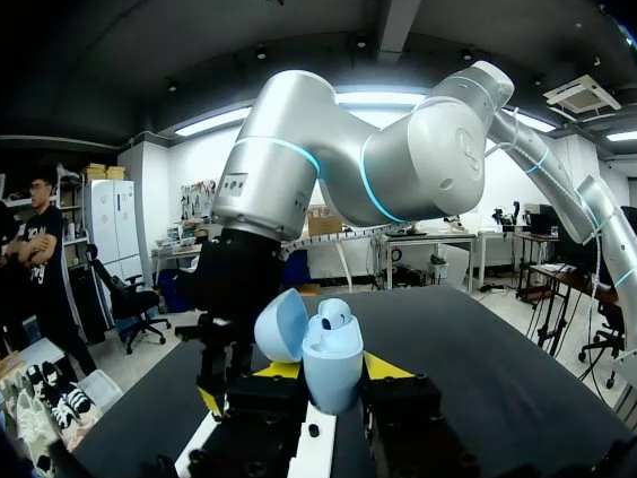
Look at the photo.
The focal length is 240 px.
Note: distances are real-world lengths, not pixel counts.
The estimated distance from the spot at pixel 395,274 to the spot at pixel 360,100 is 2.20 meters.
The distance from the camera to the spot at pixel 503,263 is 2.84 meters.
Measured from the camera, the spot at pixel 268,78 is 2.57 meters away.
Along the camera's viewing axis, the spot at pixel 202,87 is 2.65 meters out.
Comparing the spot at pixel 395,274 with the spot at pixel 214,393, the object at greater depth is the spot at pixel 395,274.
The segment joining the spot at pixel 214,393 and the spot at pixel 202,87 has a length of 3.79 meters.
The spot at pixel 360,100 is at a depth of 2.56 meters.
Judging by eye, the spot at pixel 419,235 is 2.14 meters from the camera.
